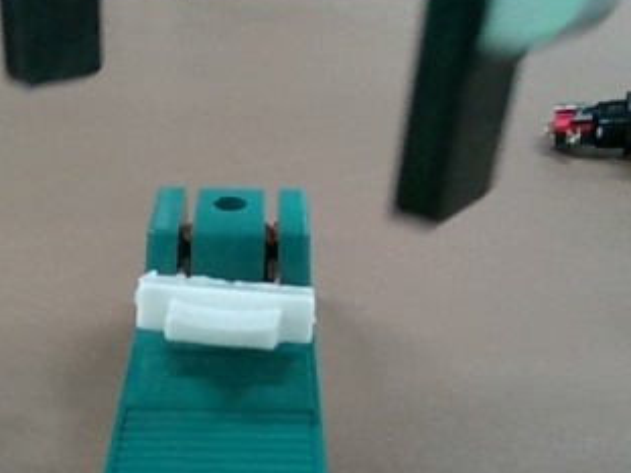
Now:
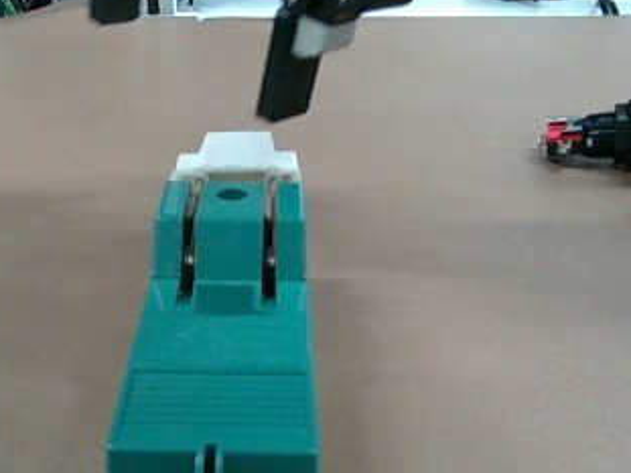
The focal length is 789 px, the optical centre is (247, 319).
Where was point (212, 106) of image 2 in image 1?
[206, 88]
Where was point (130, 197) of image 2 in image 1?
[120, 190]
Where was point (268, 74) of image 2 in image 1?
moved
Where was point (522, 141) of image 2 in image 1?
[528, 128]
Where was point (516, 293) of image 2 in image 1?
[527, 300]
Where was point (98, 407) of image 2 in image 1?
[88, 432]
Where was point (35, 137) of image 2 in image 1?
[20, 121]
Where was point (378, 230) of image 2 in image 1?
[381, 228]
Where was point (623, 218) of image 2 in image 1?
out of view
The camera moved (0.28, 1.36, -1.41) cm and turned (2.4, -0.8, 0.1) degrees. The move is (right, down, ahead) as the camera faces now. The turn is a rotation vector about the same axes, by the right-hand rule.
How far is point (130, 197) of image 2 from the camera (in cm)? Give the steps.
In image 1: (120, 190)
Lens distortion: small
Without the rotation = (120, 190) rotated by (-2.4, 0.8, -0.1) degrees = (132, 224)
Parallax in y = 224 − 197 = 27 px
Pixels from centre = 224 − 319 = -95 px
Depth = (focal length × move down − pixels from centre × move ahead) / parallax = (789 × 1.36 − (-95) × (-1.41)) / 27 = (1073.04 − 133.95) / 27 = 939.09 / 27 = 34.8 cm
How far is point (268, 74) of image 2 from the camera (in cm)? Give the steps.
In image 1: it moved, so can't triangulate
Depth by eye ≈ 26.9 cm
